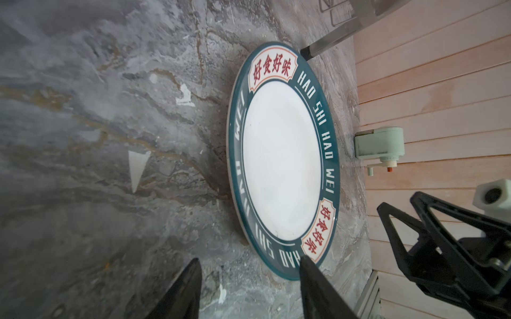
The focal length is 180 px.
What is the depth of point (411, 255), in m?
0.222
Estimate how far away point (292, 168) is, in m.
0.193
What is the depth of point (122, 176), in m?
0.085
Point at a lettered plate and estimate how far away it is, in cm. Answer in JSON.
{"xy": [283, 156], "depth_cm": 18.1}
